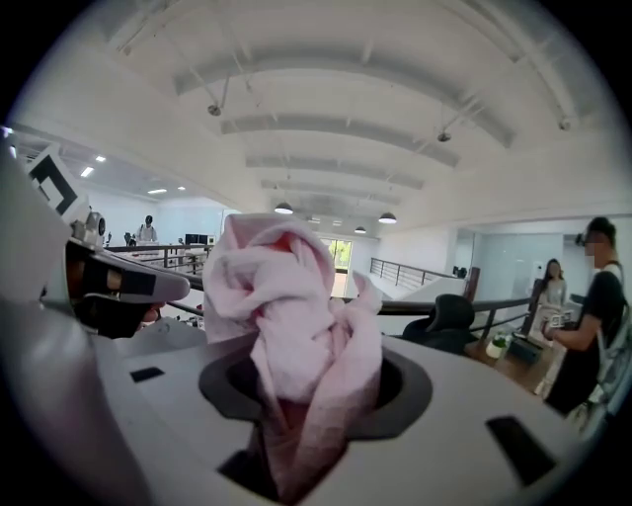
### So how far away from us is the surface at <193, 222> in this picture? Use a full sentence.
Relative to the camera, the surface at <193, 222> sits at a depth of 188.9 inches.

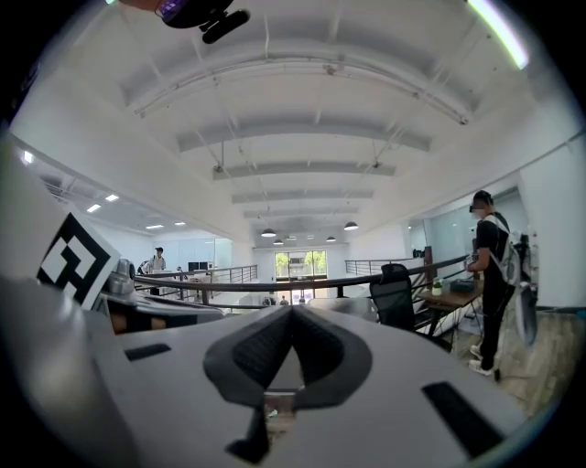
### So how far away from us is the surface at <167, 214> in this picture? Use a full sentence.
Relative to the camera, the surface at <167, 214> sits at a depth of 91.4 inches.

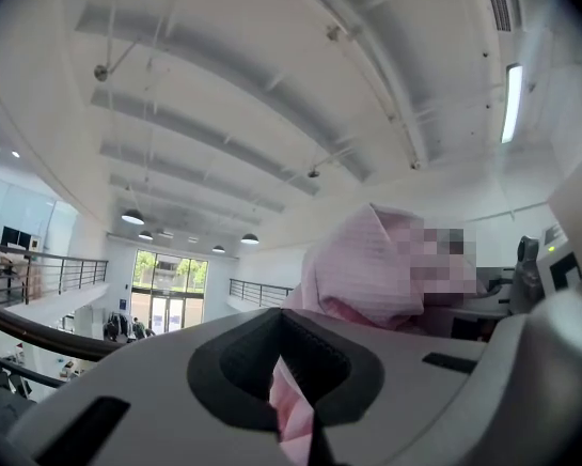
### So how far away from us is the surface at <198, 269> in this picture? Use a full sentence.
Relative to the camera, the surface at <198, 269> sits at a depth of 246.4 inches.

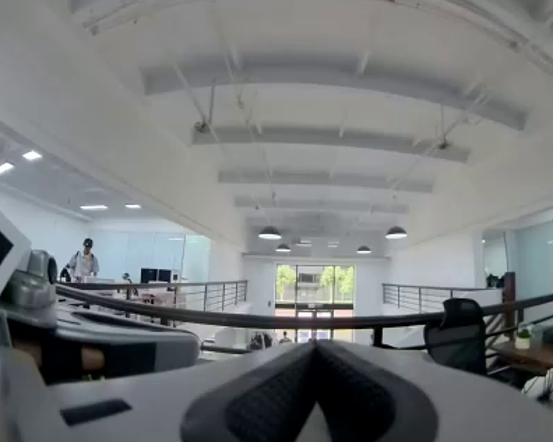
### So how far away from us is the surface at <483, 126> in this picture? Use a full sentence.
Relative to the camera, the surface at <483, 126> sits at a depth of 93.3 inches.

